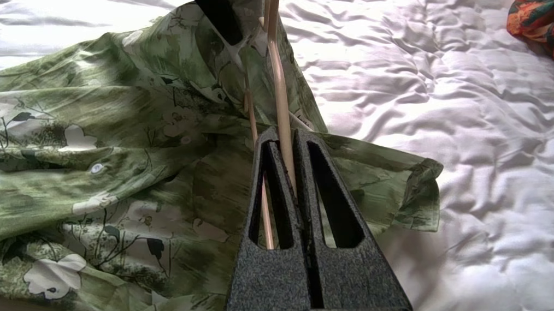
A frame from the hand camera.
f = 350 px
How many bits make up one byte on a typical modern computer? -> Eight bits
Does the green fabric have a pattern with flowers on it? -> Yes, it has a floral pattern.
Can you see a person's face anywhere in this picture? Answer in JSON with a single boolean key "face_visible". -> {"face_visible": false}
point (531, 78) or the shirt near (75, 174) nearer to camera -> Pretty sure it's the shirt near (75, 174).
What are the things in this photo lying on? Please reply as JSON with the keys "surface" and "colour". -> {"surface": "quilted bedding", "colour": "white"}
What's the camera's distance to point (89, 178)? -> About 36.4 cm.
